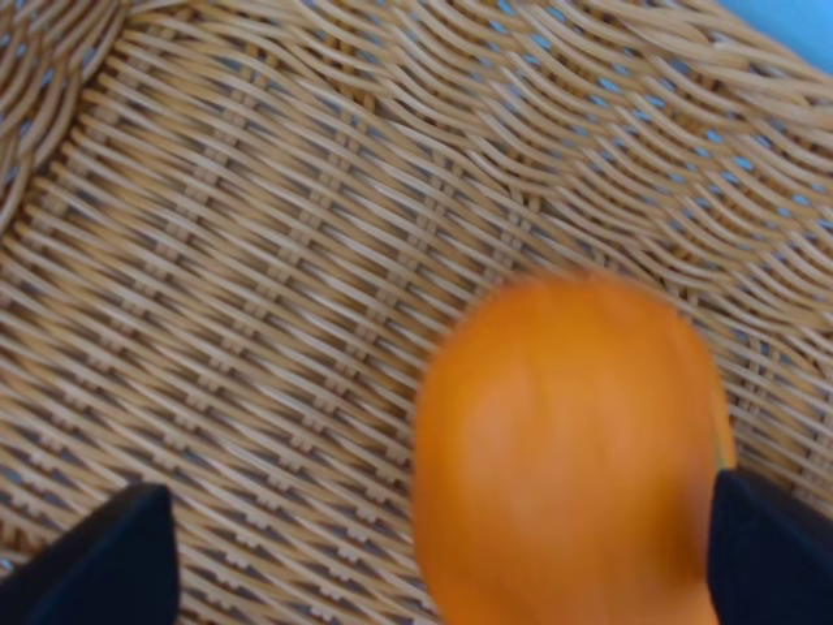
Give the sideways, vertical and forward/back distances from the fingertips to the blurred orange seen at [573, 444].
Right by 0.023 m / up by 0.002 m / forward by 0.017 m.

